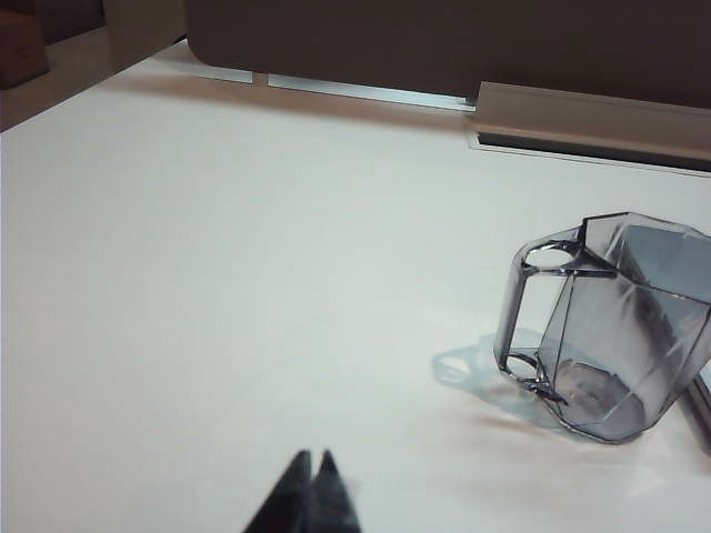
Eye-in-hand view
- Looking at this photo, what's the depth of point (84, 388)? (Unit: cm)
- Around 27.1 centimetres
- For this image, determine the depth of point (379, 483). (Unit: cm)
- Around 24.0 centimetres
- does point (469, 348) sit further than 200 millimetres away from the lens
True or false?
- True
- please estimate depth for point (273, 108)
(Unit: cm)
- Around 67.8 centimetres
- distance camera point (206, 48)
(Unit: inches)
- Around 28.4 inches
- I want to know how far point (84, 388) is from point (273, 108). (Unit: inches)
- Around 19.5 inches
